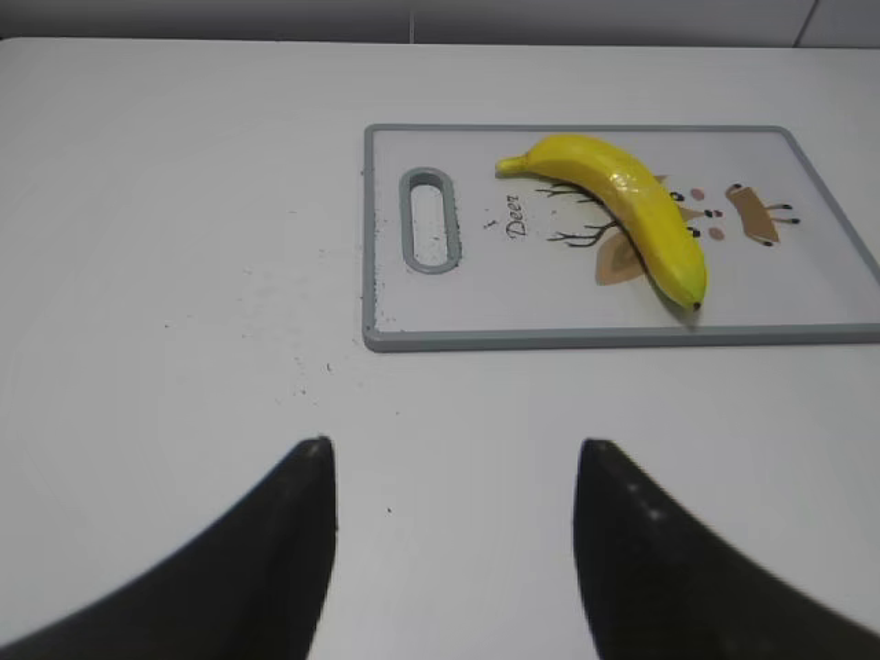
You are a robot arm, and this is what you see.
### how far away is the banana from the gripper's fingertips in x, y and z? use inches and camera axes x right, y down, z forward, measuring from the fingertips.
(4.2, -5.5, 14.7)

